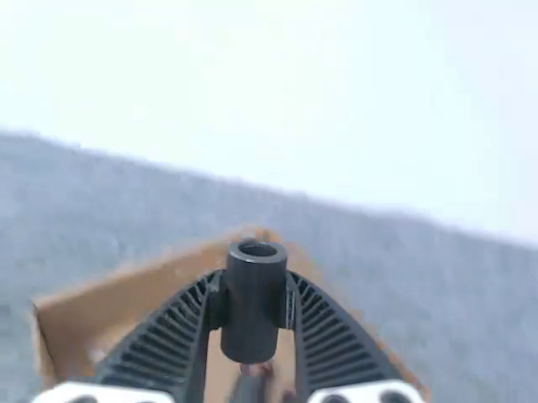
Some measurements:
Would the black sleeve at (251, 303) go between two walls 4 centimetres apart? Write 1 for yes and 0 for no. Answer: 1
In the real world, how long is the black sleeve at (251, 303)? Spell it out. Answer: four centimetres
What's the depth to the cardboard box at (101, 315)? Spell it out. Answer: twenty-two centimetres
